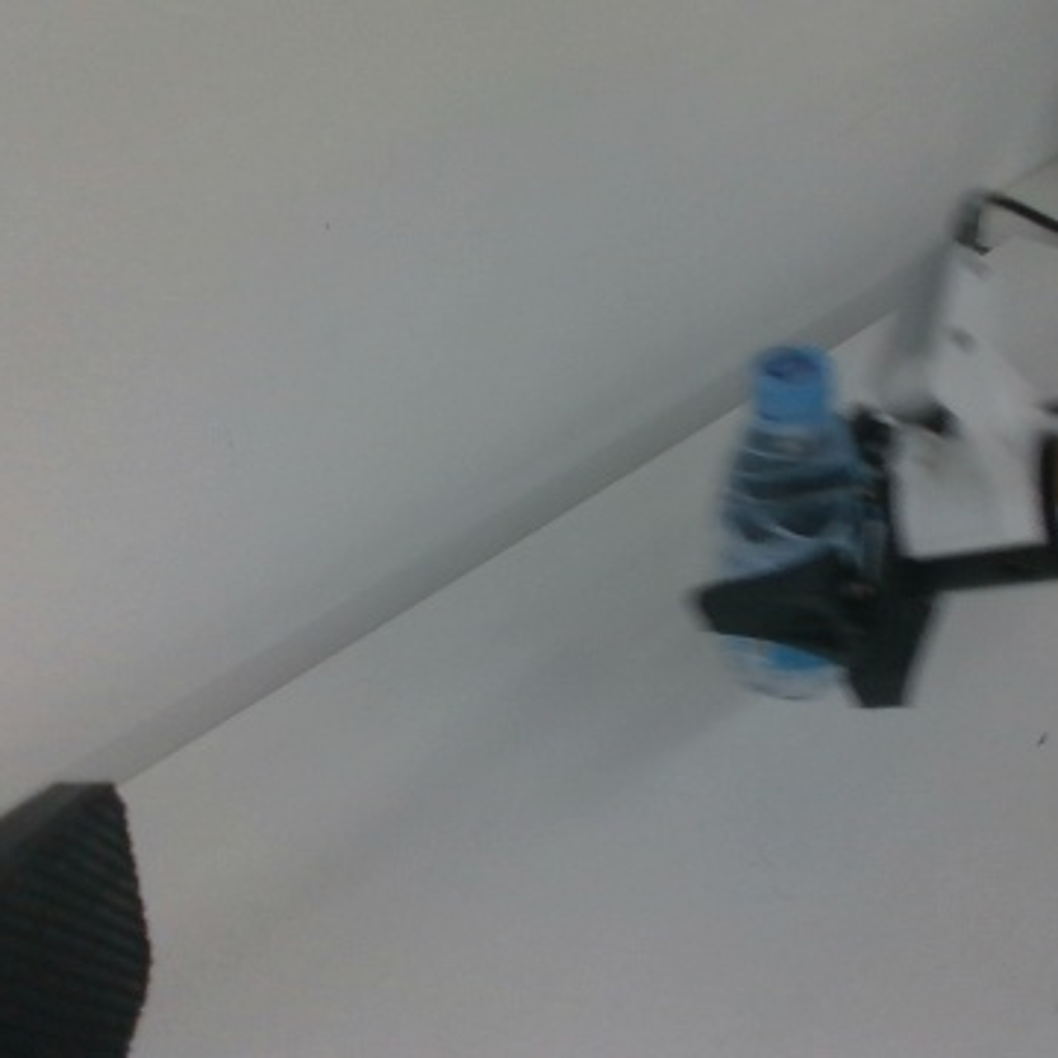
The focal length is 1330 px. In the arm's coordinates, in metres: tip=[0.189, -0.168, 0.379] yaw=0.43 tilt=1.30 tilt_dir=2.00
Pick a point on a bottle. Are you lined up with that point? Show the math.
Bottle: pixel (786, 512)
Where the gripper would land if lowered vertically: below the image
Offset right in the image ≈ 0.061 m
Offset up in the image ≈ 0.321 m
Image right, in the arm's axes = (cos(yaw), sin(yaw)) = (cos(0.43), sin(0.43)) = (0.909, 0.417)
Image up, in the arm's axes = (-sin(yaw), cos(yaw)) = (-0.417, 0.909)
Move = offset right × image right + offset up × image up = 0.061 × (0.909, 0.417) + 0.321 × (-0.417, 0.909) = (-0.078, 0.317) m
Goal = tip + move = (0.189, -0.168) + (-0.078, 0.317) = (0.111, 0.149) m
Length of the move = √((-0.078)² + 0.317²) = 0.326 m
Lined up (within 0.02 m)? 0.326 ≥ 0.02, so no
